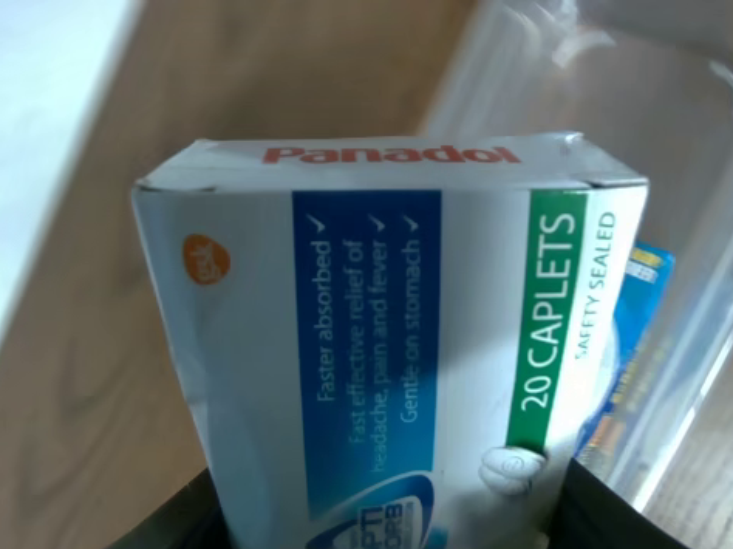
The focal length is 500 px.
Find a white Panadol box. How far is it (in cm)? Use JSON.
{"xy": [387, 269], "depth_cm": 5.4}
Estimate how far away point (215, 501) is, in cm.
6.8
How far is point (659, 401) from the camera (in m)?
0.256
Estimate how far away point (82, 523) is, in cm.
37.3
